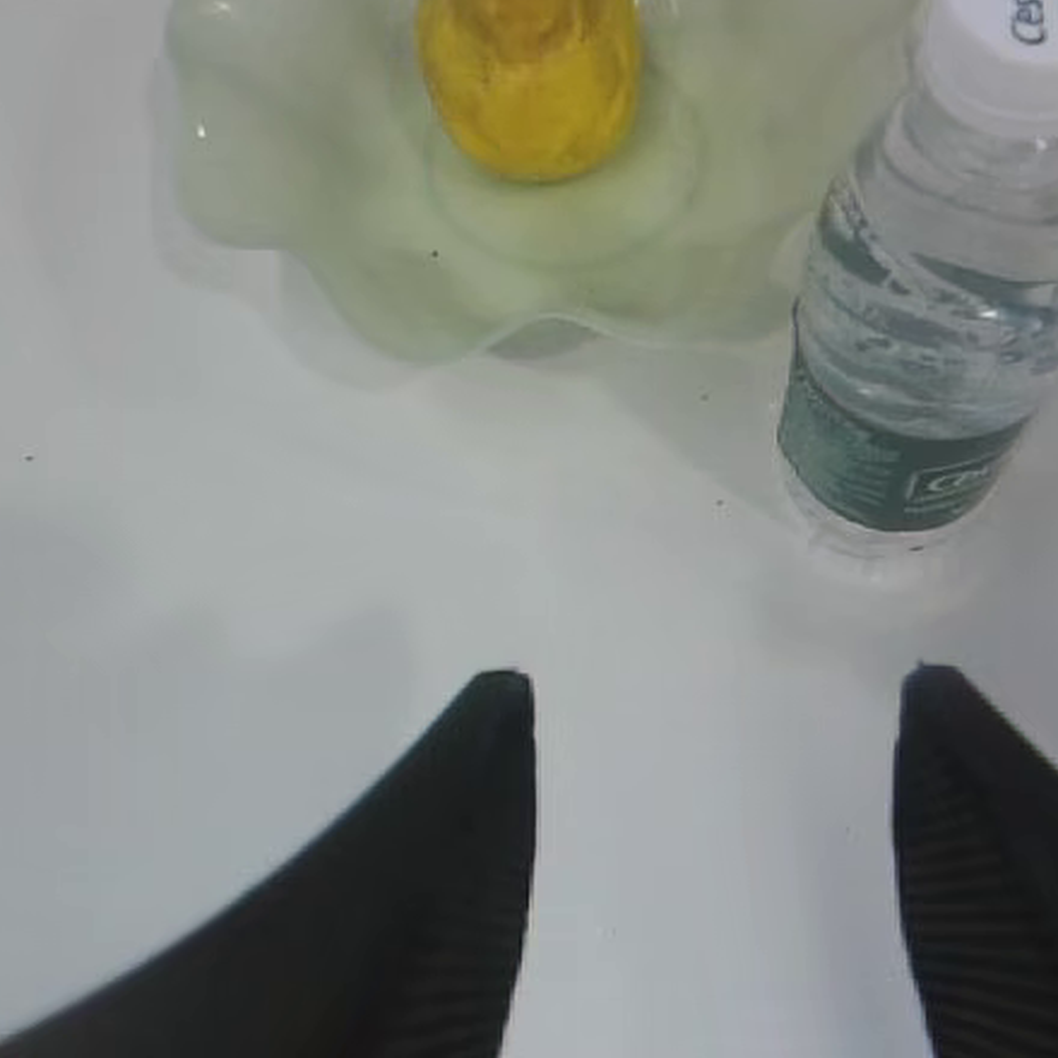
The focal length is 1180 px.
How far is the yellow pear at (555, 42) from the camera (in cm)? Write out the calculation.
True size ≈ 6.4 cm
Edges: (419, 42), (638, 42)
Apparent size = 638 − 419 = 219 px
Depth = focal length × true size / apparent size = 1180 × 6.4 / 219 = 34.5 cm
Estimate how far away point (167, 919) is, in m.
0.29
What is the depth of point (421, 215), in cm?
37.6
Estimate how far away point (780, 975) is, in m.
0.28
